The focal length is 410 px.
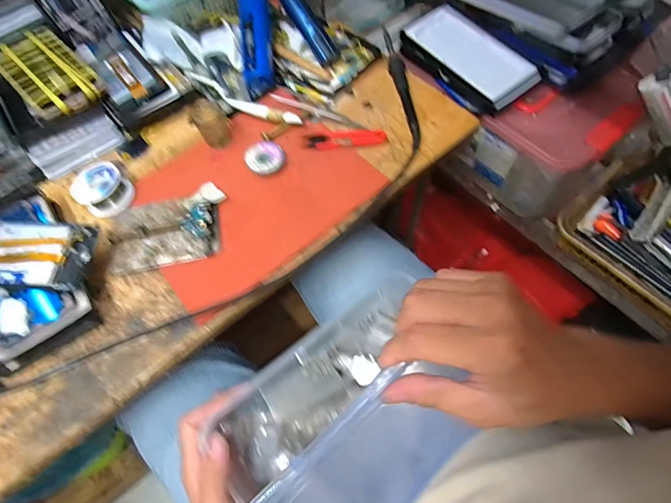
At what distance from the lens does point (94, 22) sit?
53.6 cm

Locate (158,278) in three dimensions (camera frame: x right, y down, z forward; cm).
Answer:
(-18.4, 2.8, 42.1)

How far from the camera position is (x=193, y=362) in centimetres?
45.3

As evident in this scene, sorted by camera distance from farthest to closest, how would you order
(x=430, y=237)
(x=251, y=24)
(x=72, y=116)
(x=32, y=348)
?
1. (x=430, y=237)
2. (x=251, y=24)
3. (x=72, y=116)
4. (x=32, y=348)

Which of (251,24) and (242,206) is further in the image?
(251,24)

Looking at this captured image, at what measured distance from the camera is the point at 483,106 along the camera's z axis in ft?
1.681

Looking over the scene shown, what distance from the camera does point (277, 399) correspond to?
396mm

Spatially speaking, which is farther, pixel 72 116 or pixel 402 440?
pixel 72 116

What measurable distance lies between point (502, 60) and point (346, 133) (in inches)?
9.45

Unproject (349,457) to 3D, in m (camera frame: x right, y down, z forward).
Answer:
(0.014, 0.197, 0.387)

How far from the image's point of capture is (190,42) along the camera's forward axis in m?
0.548

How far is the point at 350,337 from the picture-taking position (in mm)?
435

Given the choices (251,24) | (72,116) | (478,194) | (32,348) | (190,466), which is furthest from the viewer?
(478,194)

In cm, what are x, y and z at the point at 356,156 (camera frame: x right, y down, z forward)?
(2.5, -11.1, 47.3)

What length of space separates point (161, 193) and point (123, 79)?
160 millimetres

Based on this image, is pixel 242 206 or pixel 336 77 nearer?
pixel 242 206

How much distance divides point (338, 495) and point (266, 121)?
1.357ft

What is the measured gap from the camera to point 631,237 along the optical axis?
53.3 cm

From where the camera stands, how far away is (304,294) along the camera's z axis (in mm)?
548

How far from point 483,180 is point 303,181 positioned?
1.064ft

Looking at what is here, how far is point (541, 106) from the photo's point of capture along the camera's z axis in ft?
1.734

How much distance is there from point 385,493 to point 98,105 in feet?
1.696

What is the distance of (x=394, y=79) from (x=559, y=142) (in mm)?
221
